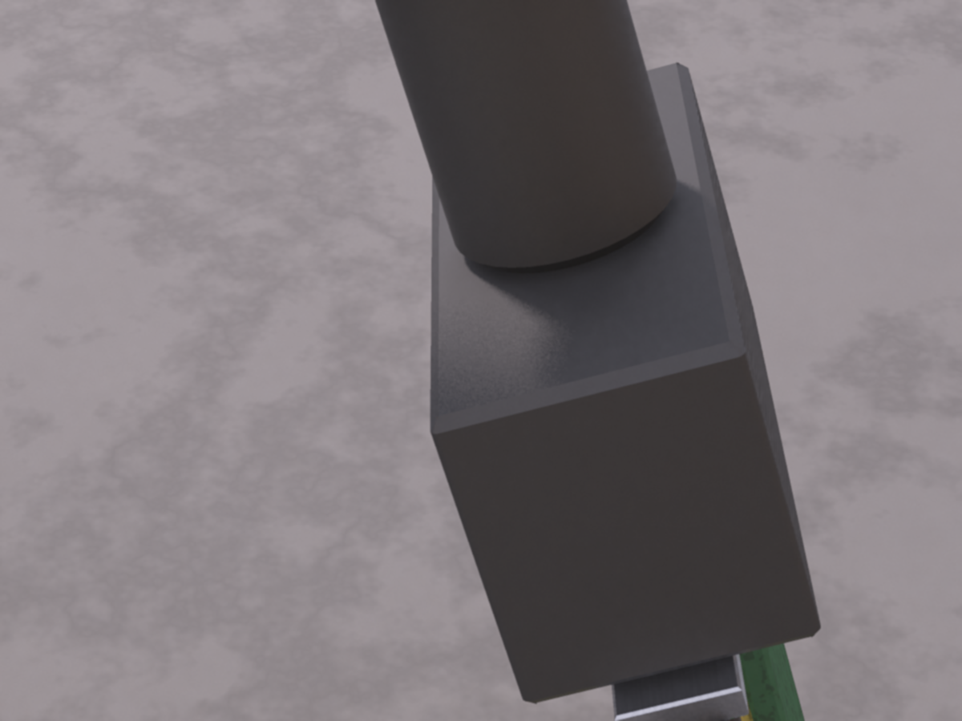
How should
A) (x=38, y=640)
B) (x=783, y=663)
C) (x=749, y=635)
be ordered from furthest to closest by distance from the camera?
1. (x=38, y=640)
2. (x=783, y=663)
3. (x=749, y=635)

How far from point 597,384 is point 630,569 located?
35 millimetres

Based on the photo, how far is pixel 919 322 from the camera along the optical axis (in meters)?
0.832

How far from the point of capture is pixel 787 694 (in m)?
0.535

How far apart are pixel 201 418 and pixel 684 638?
35.9 cm

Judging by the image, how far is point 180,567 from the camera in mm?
746

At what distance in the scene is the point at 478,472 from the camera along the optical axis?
439 mm

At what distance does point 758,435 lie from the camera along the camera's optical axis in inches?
17.19

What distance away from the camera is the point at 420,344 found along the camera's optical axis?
822 mm

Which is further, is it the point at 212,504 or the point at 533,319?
the point at 212,504

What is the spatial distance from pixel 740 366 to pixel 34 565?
1.179 ft

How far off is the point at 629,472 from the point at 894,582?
32.1cm

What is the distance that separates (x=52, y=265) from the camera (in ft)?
2.787

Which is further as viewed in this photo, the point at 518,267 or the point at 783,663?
the point at 783,663

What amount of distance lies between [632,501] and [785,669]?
4.81 inches

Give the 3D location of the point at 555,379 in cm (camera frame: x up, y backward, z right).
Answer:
(-0.3, -43.6, 1.2)

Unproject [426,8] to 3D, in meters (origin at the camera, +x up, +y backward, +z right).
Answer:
(0.057, -0.445, -0.009)

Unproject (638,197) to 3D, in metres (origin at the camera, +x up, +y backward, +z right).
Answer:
(0.028, -0.465, 0.027)

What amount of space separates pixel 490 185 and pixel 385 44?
49.7 centimetres

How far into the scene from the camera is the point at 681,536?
446 mm

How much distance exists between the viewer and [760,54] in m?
0.946

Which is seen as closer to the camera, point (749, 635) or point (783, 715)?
point (749, 635)

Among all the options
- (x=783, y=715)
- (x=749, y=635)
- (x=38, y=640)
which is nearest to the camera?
(x=749, y=635)
